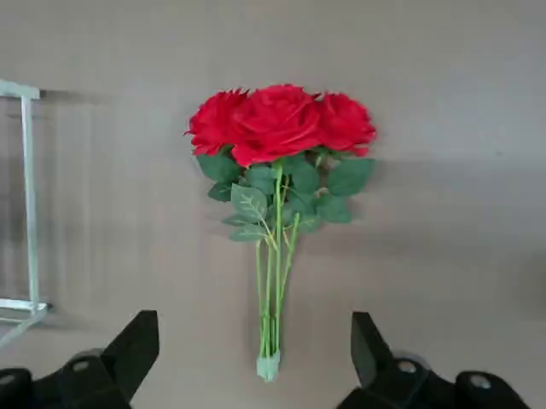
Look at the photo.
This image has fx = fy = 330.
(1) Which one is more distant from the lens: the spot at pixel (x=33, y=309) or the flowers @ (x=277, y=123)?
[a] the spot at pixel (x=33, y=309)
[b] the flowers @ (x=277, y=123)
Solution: [a] the spot at pixel (x=33, y=309)
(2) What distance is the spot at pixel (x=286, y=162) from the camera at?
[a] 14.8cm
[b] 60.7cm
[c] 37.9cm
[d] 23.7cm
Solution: [c] 37.9cm
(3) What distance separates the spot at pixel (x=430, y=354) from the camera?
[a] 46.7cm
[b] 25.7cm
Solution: [a] 46.7cm
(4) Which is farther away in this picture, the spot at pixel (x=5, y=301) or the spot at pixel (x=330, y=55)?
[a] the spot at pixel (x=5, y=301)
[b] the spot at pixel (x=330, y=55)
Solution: [a] the spot at pixel (x=5, y=301)
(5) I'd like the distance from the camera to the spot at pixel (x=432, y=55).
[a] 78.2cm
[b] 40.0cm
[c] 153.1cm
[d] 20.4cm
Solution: [b] 40.0cm
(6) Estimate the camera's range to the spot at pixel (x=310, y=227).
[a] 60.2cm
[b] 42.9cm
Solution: [b] 42.9cm
